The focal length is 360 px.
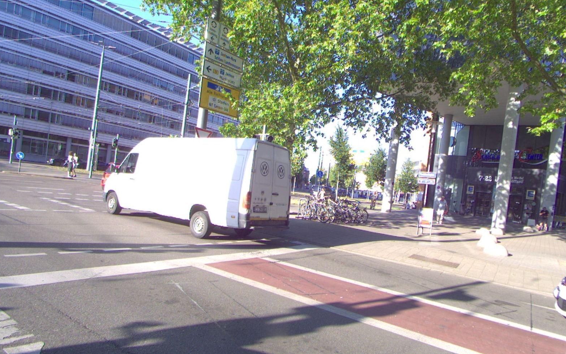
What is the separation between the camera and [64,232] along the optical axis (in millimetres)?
7990

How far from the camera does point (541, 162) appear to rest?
1158 inches

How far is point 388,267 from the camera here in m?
8.28

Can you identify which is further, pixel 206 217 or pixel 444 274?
pixel 206 217

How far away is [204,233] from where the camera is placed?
9.22 metres

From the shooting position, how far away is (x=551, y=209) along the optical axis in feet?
84.4

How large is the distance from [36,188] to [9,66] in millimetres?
45168

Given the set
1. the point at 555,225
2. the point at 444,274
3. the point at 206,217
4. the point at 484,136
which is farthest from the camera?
the point at 484,136

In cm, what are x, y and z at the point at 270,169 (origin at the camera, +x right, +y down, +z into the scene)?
(-30, -17, 891)

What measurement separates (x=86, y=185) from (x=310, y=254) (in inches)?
741

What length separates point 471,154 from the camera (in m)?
36.9

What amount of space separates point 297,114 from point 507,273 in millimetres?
11536

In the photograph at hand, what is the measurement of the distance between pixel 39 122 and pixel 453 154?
56.2 metres

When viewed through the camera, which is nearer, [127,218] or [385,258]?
[385,258]

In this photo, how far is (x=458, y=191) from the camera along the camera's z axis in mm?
38380

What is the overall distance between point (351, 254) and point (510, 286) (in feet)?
12.3

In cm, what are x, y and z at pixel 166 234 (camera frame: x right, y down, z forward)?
(-300, 144, 941)

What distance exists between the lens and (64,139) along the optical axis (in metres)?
57.6

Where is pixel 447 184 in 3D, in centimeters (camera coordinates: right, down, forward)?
(1871, 77, 3919)

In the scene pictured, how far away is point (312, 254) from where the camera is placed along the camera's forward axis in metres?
8.84

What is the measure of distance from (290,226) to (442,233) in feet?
39.6

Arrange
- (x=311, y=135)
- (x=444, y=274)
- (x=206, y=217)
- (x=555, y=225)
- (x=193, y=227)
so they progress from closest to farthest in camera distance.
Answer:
(x=444, y=274)
(x=206, y=217)
(x=193, y=227)
(x=311, y=135)
(x=555, y=225)
